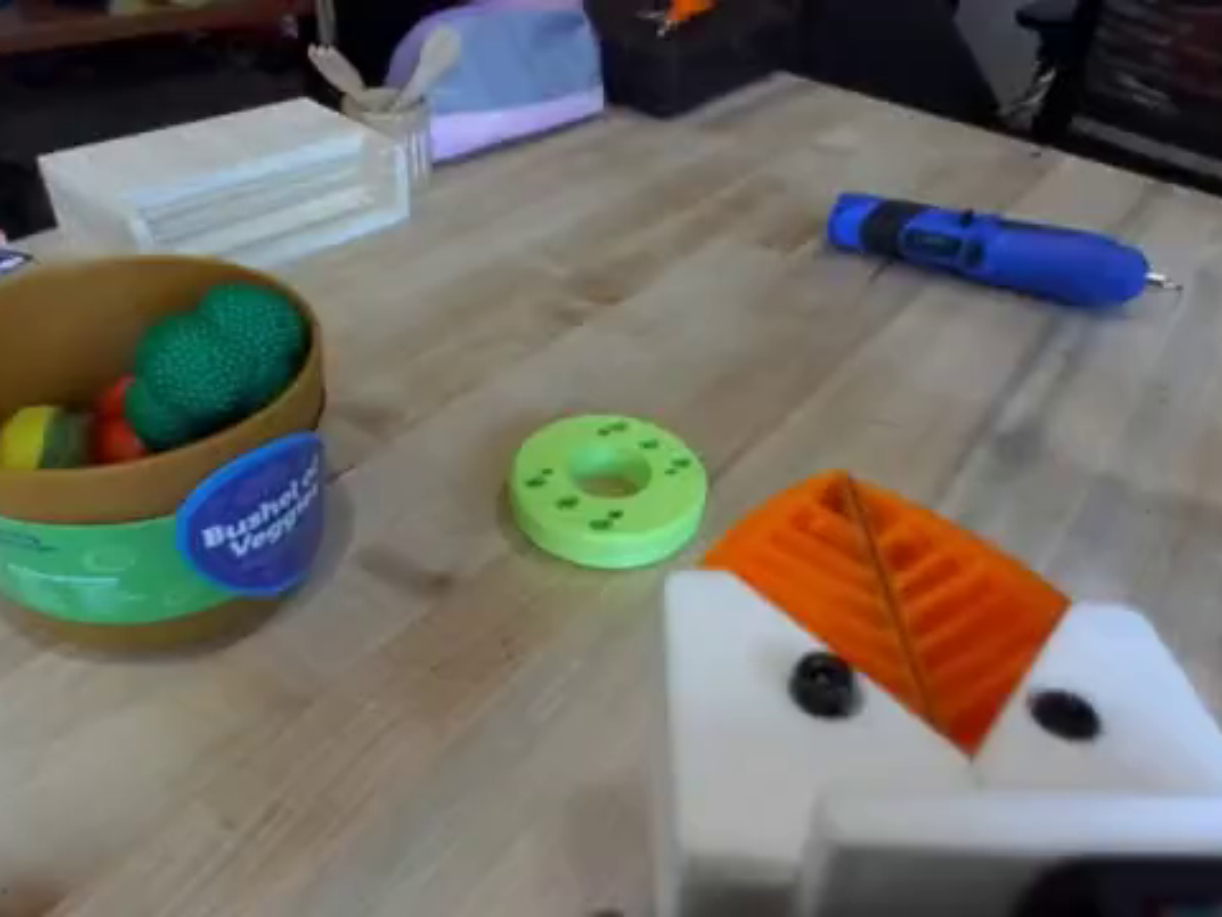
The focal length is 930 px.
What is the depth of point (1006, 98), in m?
1.901
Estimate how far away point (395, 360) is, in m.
0.518
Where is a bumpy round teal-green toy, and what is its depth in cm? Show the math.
Location: (217, 357)
Endpoints: (126, 411), (298, 312)
Apparent size = √((298 - 126)² + (411 - 312)²) = 198 px
Physical size ≈ 7.0 cm
Depth = focal length × physical size / apparent size = 930 × 7.0 / 198 = 32.9 cm
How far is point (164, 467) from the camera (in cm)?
28.8
